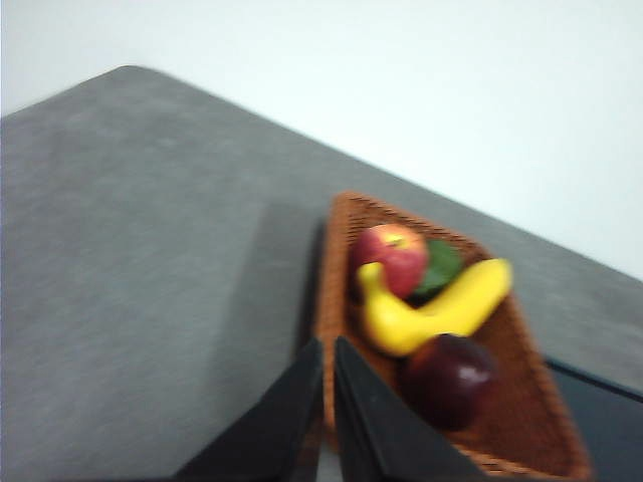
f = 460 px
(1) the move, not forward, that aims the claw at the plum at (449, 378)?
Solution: right 3.2in / down 4.9in
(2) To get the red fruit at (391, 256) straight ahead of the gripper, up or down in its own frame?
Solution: down
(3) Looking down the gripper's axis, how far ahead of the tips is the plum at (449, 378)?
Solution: roughly 6.1in
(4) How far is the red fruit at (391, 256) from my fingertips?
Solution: roughly 10.4in
